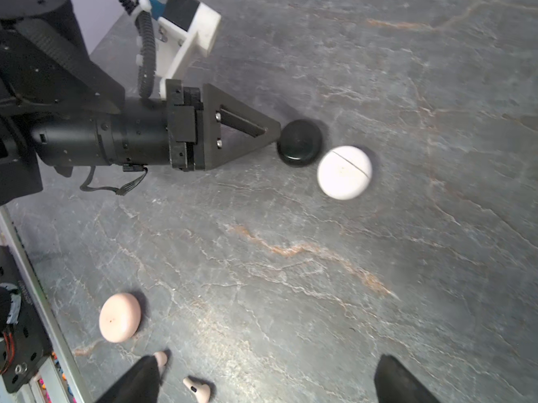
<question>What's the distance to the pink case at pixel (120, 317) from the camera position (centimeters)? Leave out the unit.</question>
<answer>29.8</answer>
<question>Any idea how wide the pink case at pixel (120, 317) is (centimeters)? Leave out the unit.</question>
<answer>4.8</answer>
